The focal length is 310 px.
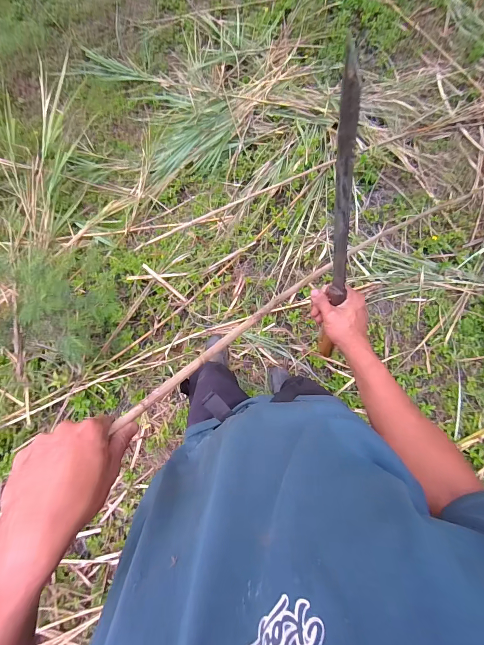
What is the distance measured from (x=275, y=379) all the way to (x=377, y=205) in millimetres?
1126

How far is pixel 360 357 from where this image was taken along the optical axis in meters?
0.48

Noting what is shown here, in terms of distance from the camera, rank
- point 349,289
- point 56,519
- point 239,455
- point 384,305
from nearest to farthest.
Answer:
point 56,519 → point 239,455 → point 349,289 → point 384,305

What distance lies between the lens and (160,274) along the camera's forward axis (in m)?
1.60

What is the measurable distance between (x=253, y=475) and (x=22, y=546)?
17.9cm

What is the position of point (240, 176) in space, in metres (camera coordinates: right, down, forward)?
(-0.009, -0.995, 2.128)

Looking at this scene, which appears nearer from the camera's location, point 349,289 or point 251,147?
point 349,289

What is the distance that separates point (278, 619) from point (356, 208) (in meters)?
1.80

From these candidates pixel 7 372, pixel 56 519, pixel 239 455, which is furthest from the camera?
pixel 7 372

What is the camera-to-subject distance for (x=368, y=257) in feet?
5.08

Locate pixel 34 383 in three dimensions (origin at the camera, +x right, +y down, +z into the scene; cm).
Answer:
(-100.6, 29.3, 151.2)

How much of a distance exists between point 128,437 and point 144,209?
2224 millimetres

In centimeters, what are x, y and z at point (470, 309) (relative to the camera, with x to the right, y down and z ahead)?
(111.9, -6.5, 153.2)

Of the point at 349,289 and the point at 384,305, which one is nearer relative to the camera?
the point at 349,289

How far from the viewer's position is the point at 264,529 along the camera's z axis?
0.23m

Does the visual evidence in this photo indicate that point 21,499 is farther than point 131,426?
No

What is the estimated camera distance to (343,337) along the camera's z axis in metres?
0.50

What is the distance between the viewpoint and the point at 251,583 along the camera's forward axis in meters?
0.20

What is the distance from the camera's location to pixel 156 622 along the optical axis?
196 mm

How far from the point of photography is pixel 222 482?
28.3cm

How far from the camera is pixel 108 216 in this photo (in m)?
2.39

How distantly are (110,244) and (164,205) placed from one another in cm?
52.0

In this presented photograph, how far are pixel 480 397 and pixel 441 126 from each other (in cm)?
167.6
